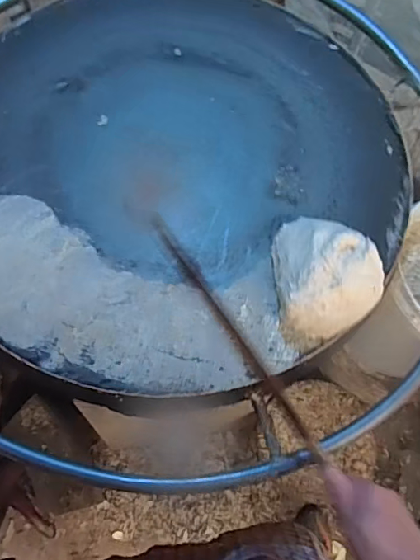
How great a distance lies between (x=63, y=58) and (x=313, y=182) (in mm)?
393

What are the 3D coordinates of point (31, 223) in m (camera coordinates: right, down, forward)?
(-0.221, -0.070, 0.588)

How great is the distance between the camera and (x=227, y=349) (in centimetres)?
54.0

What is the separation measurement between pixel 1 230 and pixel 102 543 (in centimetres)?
97.5

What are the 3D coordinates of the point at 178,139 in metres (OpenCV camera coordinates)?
(-0.044, -0.188, 0.652)

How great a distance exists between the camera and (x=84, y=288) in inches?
21.91

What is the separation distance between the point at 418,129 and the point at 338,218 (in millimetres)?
520

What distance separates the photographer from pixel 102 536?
4.008 ft

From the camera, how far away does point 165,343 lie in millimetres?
540

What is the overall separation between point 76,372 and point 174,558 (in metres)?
0.47

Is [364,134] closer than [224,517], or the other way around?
[364,134]

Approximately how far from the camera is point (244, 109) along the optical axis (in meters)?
0.68

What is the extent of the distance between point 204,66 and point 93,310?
15.77 inches

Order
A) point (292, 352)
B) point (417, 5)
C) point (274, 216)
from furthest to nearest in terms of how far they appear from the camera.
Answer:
point (417, 5) > point (274, 216) > point (292, 352)

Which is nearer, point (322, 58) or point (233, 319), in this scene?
point (233, 319)

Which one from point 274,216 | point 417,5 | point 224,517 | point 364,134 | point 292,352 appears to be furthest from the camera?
point 224,517

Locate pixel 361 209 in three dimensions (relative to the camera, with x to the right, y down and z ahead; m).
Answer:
(0.193, -0.090, 0.629)

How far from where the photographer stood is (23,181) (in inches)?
23.84

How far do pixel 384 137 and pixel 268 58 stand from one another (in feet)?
0.67

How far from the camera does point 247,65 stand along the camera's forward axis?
0.71 m

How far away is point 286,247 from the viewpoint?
559 mm

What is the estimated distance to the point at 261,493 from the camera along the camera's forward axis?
4.182 ft

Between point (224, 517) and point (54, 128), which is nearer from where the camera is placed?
point (54, 128)
